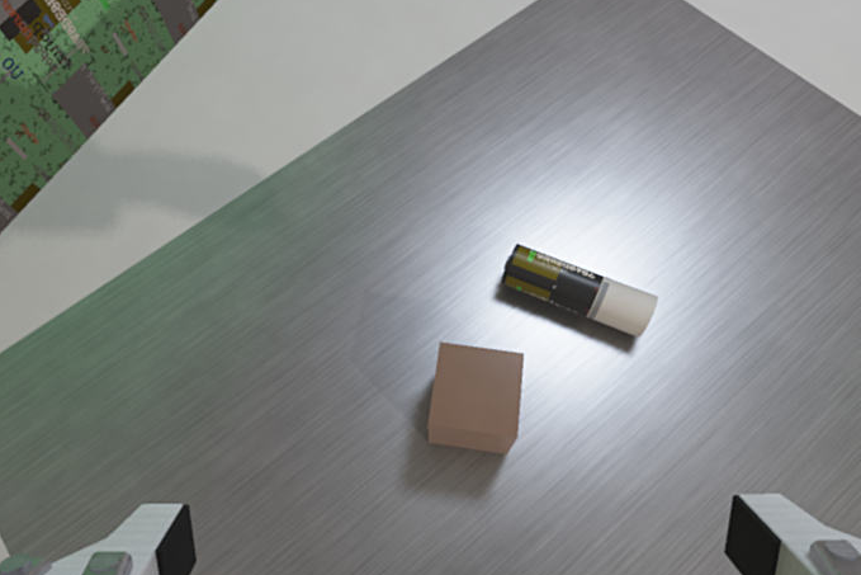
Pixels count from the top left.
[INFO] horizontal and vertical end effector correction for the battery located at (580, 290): right: 7.0 centimeters; up: 1.1 centimeters
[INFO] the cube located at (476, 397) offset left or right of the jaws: right: 1.8 centimeters
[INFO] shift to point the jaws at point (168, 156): left: 14.8 centimeters; up: 6.9 centimeters
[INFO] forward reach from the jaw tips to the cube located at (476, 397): 11.7 centimeters
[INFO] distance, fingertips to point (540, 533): 14.7 centimeters
